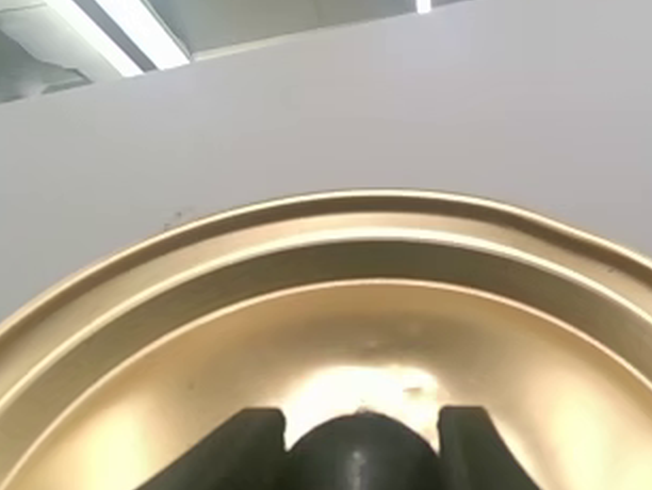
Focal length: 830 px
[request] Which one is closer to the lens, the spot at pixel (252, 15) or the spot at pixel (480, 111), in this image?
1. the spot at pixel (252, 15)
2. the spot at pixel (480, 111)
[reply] 2. the spot at pixel (480, 111)
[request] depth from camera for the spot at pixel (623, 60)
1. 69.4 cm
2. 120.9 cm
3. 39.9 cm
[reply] 3. 39.9 cm
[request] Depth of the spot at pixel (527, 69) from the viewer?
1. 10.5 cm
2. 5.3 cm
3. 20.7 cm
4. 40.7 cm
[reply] 4. 40.7 cm
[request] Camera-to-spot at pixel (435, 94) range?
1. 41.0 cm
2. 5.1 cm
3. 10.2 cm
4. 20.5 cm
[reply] 1. 41.0 cm
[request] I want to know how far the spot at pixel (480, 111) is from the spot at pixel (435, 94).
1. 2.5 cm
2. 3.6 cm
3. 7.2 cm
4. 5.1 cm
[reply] 1. 2.5 cm
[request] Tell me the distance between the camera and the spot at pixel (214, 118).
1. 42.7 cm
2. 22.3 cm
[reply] 1. 42.7 cm
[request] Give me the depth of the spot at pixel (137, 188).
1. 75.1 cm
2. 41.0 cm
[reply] 2. 41.0 cm
